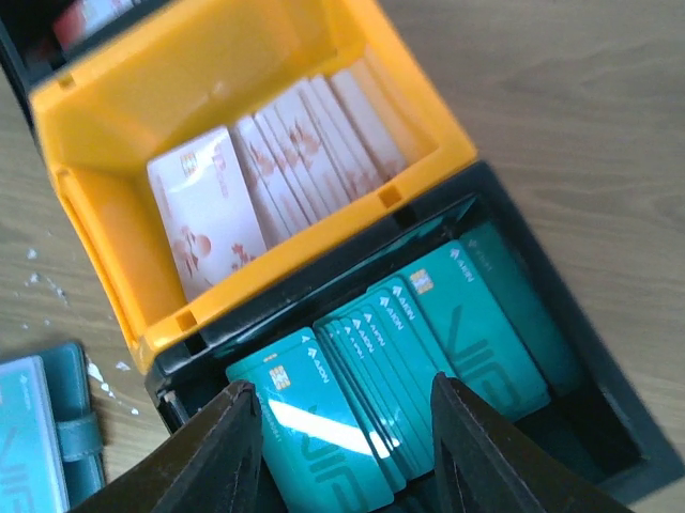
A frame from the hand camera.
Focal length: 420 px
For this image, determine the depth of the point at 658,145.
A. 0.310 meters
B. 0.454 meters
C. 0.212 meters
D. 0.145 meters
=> C
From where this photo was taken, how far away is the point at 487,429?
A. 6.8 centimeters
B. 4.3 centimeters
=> A
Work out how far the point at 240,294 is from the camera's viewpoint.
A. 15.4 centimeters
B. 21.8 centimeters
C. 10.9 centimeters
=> A
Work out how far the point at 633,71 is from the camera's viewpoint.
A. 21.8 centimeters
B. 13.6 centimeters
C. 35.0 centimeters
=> A
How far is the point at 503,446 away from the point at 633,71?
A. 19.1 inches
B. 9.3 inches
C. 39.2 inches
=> B
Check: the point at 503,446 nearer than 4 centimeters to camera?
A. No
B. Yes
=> A
